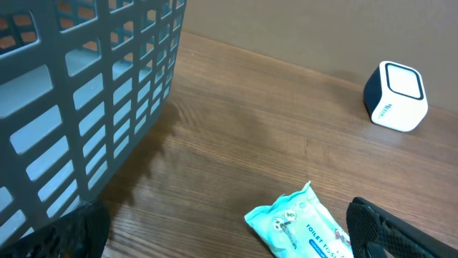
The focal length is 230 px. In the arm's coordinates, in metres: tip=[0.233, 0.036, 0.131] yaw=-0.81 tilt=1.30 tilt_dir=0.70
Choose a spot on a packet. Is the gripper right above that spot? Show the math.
Packet: pixel (295, 225)
Spot straight below the gripper: below the picture
Offset right in the picture ≈ 0.089 m
Offset up in the picture ≈ 0.055 m
Picture right, in the arm's axes = (cos(yaw), sin(yaw)) = (cos(-0.81), sin(-0.81)) = (0.689, -0.724)
Picture up, in the arm's axes = (-sin(yaw), cos(yaw)) = (0.724, 0.689)
Move = offset right × picture right + offset up × picture up = 0.089 × (0.689, -0.724) + 0.055 × (0.724, 0.689) = (0.101, -0.027) m
Target = tip + move = (0.233, 0.036) + (0.101, -0.027) = (0.334, 0.009) m
Distance to move = √(0.101² + (-0.027)²) = 0.105 m
Lined up (within 0.02 m)? 0.105 ≥ 0.02, so no
